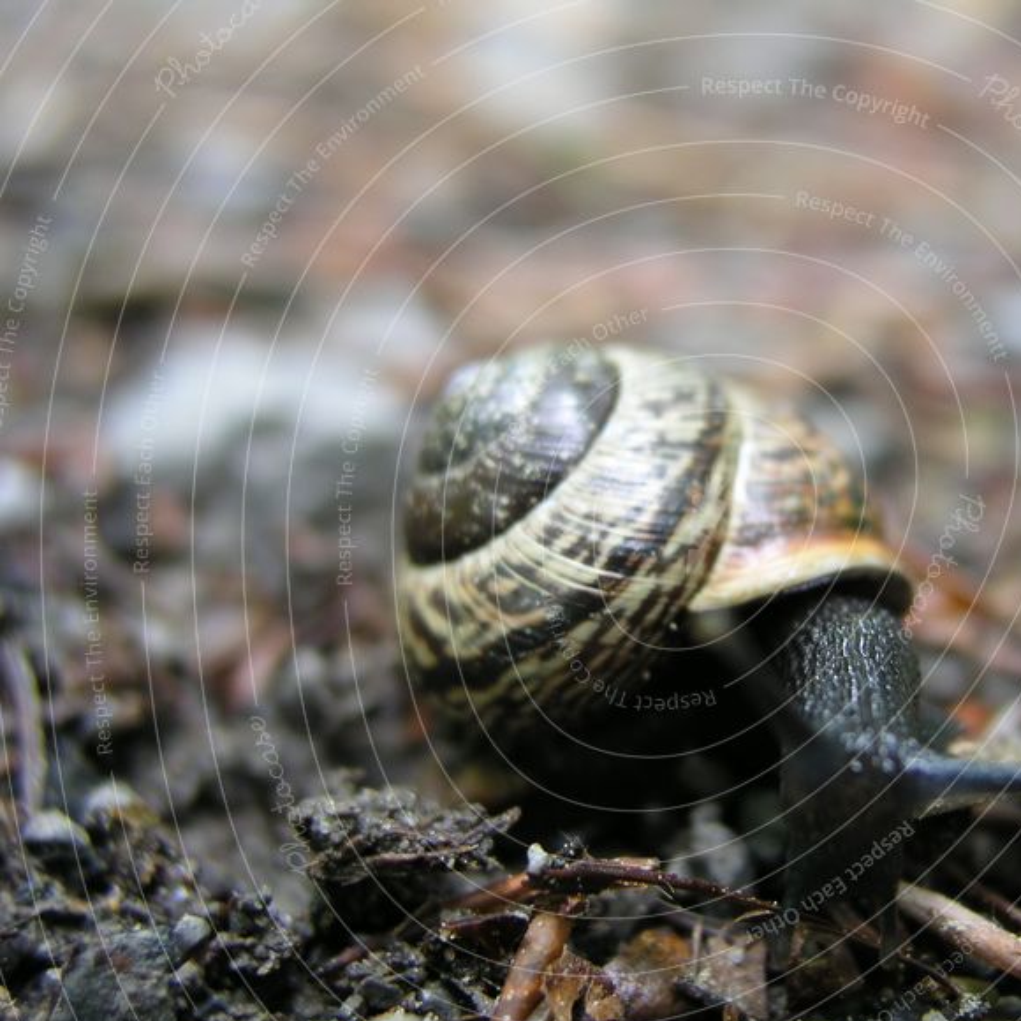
[INFO] camera depth of the snail shell at pixel 609,525: 2.8 in.
[INFO] which farther the point at 965,576 or the point at 157,909: The point at 965,576.
[INFO] depth to the point at 23,882: 2.6 in.
[INFO] distance camera to the point at 53,926: 2.5 in.
[INFO] measured distance the snail shell at pixel 609,525 to the point at 23,882: 1.0 in.
